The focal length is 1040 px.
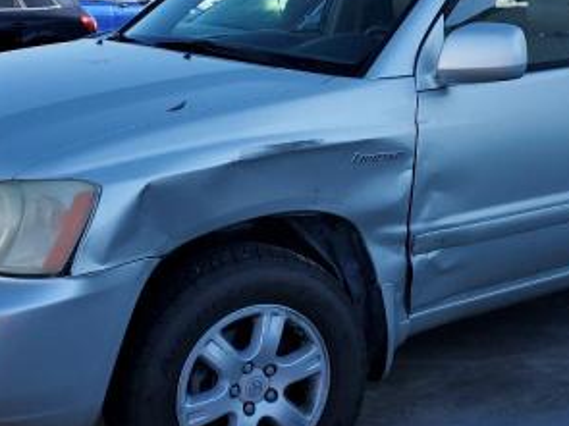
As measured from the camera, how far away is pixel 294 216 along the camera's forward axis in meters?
3.00

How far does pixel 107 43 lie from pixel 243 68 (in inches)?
34.4

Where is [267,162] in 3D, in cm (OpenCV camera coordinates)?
(-5, -14, 285)

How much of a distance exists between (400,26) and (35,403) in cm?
161

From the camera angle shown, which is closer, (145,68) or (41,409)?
(41,409)

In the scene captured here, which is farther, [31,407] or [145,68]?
[145,68]

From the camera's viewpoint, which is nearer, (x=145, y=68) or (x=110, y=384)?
(x=110, y=384)

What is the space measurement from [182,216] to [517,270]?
1.46 meters

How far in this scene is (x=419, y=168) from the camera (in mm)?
3203

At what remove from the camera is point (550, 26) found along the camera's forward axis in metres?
3.69

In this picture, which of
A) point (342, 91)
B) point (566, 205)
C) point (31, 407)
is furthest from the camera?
point (566, 205)

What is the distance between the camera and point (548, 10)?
3.70m

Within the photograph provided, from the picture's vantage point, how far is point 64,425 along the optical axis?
105 inches

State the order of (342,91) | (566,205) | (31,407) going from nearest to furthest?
(31,407) → (342,91) → (566,205)

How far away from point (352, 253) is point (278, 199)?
41cm

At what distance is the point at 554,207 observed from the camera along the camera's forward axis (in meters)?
3.63

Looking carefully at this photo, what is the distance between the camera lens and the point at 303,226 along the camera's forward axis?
3.06 m

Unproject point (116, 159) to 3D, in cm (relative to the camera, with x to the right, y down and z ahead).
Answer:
(-42, -14, 264)

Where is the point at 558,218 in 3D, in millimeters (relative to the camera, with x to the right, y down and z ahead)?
(975, 21, 3658)

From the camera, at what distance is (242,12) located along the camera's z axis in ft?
12.8

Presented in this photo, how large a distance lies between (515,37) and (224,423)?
1451mm

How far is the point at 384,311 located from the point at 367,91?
686mm

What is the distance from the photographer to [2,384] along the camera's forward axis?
8.33 ft
